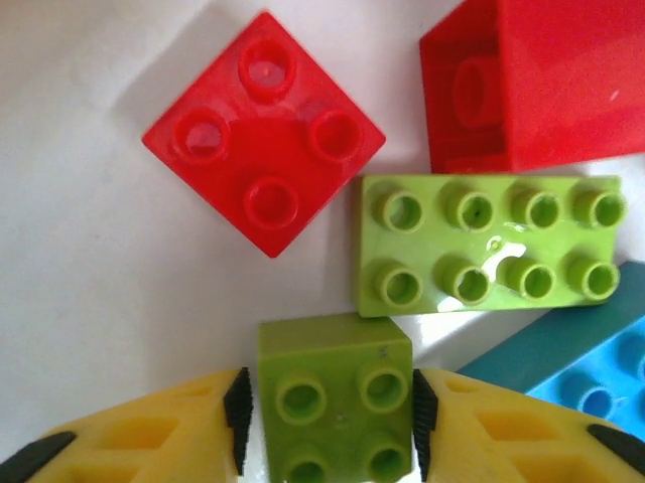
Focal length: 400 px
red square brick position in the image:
(262, 131)
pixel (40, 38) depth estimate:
7.9 centimetres.
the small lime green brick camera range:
8.2 centimetres.
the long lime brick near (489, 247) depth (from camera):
9.1 centimetres.
